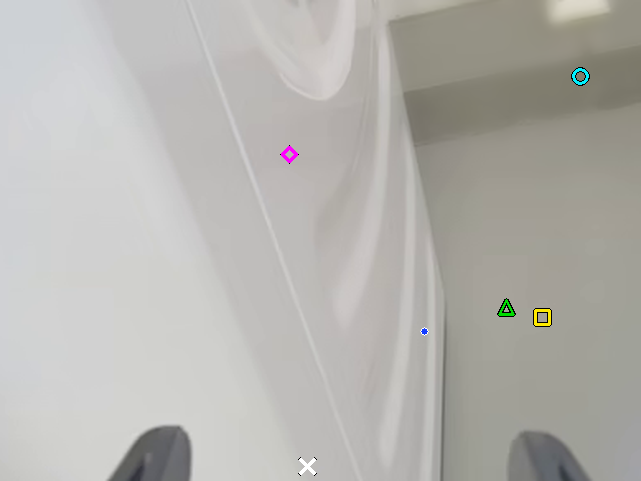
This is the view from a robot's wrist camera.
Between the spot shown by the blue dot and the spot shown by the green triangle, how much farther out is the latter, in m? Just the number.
0.108

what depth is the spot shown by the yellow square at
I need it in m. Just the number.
0.620

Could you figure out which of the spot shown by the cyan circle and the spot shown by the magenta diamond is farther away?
spot shown by the cyan circle

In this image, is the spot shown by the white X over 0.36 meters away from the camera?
no

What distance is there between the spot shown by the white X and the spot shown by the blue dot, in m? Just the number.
0.288

